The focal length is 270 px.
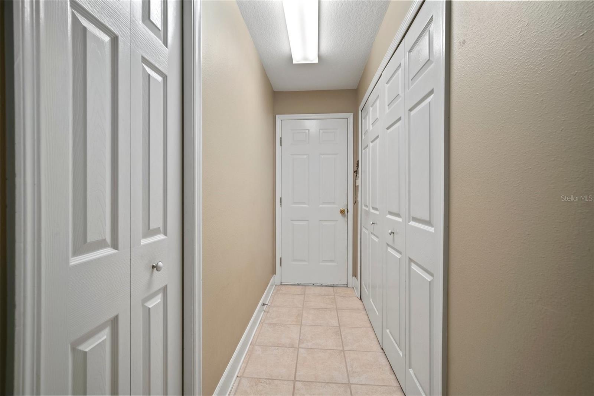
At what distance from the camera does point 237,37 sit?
191 centimetres

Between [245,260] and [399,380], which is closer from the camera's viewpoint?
[399,380]

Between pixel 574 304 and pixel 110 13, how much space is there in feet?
4.49

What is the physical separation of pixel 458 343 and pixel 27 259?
4.37ft

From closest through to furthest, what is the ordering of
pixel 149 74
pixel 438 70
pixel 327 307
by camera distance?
pixel 149 74 < pixel 438 70 < pixel 327 307

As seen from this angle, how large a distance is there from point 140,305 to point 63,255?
377 millimetres

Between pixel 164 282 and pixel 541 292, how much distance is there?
1196 millimetres

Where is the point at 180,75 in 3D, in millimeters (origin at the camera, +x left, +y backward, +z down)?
(506, -1190, -534)

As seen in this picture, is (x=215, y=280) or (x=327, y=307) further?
(x=327, y=307)

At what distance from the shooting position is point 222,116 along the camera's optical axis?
5.20 ft

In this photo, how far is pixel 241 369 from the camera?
6.02ft

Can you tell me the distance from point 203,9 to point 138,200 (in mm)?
991

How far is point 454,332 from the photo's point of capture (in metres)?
1.08

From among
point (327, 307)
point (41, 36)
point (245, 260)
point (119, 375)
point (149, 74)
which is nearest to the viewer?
point (41, 36)

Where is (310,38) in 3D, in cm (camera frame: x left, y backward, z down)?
(-11, -224, -130)

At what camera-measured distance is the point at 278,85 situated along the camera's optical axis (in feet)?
11.0

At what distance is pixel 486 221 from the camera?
869mm

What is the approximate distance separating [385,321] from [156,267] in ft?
5.39

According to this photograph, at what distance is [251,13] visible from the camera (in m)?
2.02

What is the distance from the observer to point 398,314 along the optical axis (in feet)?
5.53

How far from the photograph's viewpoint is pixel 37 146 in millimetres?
566

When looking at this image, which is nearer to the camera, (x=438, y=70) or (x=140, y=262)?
(x=140, y=262)

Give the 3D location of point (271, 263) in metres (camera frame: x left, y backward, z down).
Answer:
(0.32, -3.44, 0.83)
